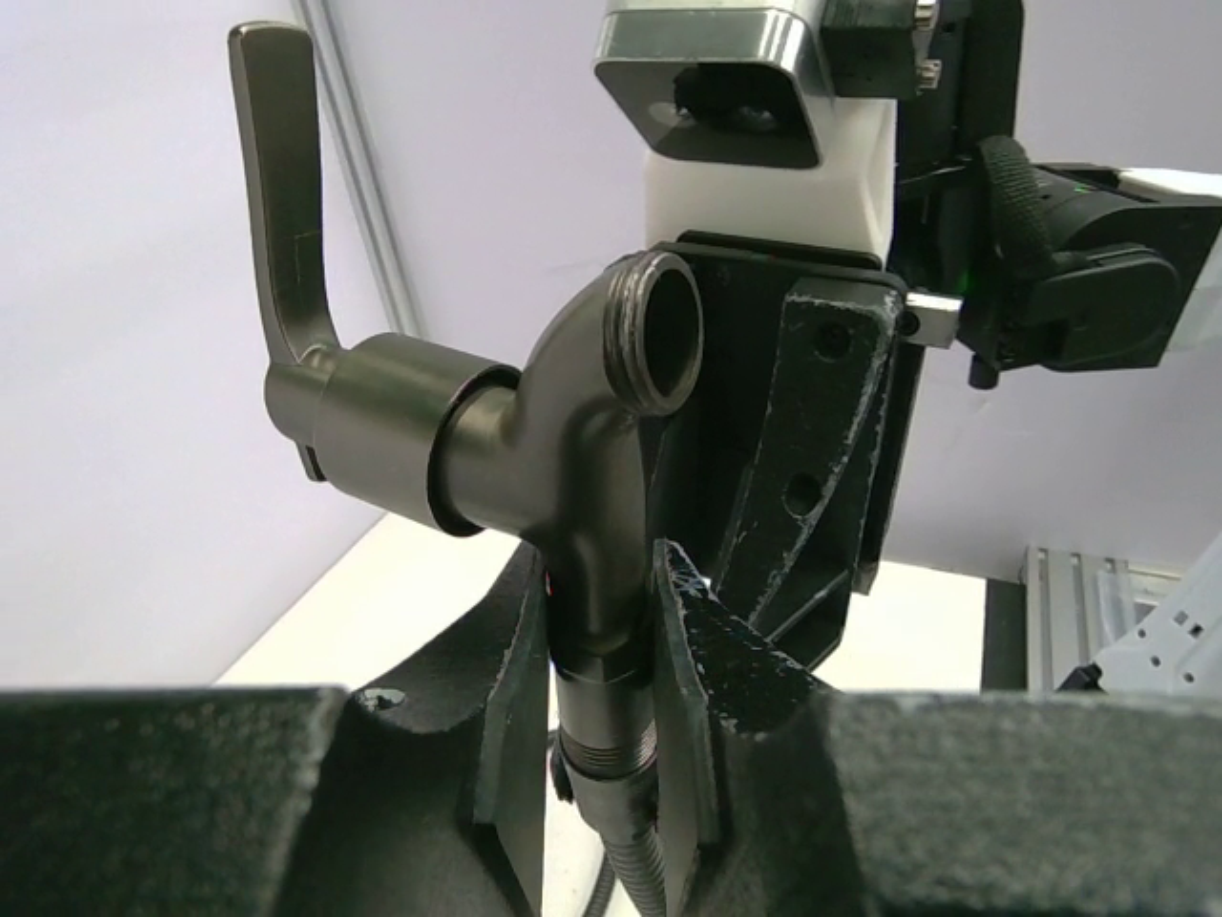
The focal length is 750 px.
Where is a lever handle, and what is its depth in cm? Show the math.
Position in the image: (277, 191)
Endpoints: (248, 196), (322, 189)
Span in the image = √((322 - 248)² + (196 - 189)²) = 74 px
Real span ≈ 1.1 cm
Depth = focal length × real span / span in the image = 750 × 1.1 / 74 = 11.1 cm
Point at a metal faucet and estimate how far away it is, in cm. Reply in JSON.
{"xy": [411, 449], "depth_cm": 11.5}
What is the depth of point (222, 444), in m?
0.728
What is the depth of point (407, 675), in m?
0.085
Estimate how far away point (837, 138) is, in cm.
15.7
